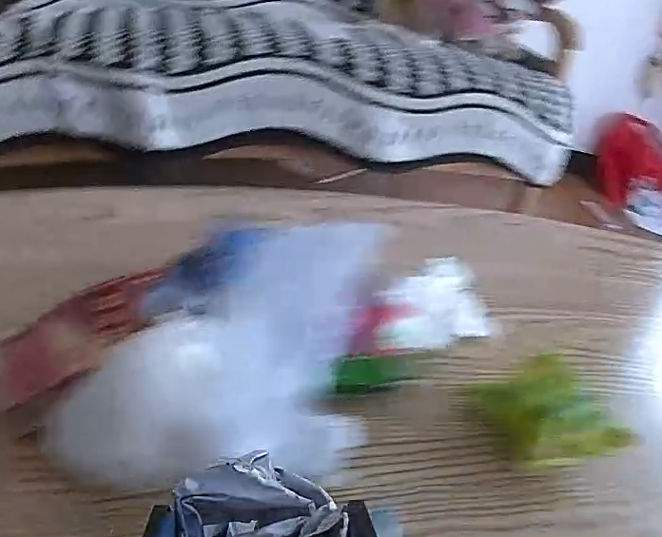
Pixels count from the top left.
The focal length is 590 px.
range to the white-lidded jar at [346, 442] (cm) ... not in frame
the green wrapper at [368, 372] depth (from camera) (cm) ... 31.6
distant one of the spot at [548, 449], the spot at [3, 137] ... spot at [3, 137]
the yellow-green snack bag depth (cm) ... 30.8
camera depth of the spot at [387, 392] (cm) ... 34.5
